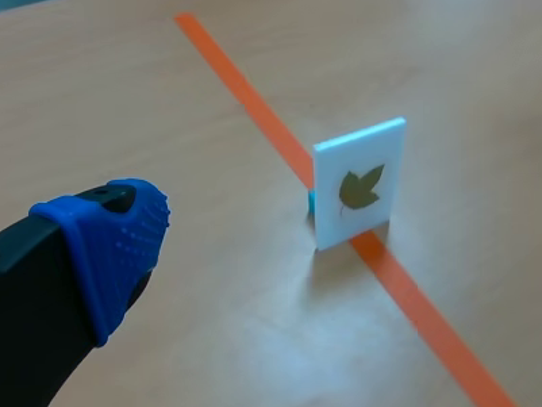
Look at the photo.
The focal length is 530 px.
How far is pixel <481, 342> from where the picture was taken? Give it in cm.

around 31.7 centimeters

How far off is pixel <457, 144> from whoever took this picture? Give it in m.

around 0.429 meters

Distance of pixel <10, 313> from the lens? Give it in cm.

around 7.8 centimeters

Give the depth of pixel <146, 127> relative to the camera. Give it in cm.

around 45.4 centimeters

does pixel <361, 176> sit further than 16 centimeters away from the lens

yep

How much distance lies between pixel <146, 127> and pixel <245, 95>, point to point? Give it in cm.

around 8.9 centimeters

